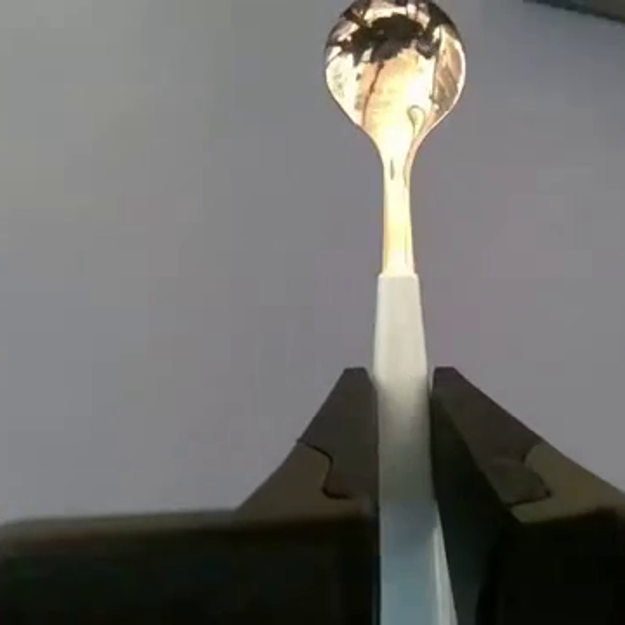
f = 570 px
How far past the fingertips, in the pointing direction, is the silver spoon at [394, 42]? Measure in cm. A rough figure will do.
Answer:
4 centimeters.
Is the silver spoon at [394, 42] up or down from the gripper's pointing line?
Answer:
Up.
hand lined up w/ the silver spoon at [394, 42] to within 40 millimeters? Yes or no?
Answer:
No.
